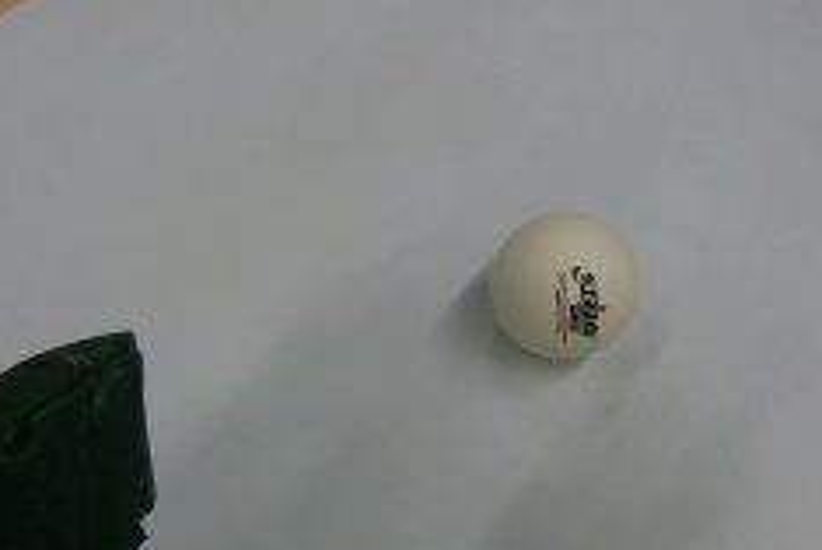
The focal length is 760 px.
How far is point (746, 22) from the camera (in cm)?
28.6
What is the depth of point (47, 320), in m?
0.23
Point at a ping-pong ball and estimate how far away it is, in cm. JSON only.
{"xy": [568, 282], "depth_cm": 19.0}
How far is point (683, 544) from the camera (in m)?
0.19
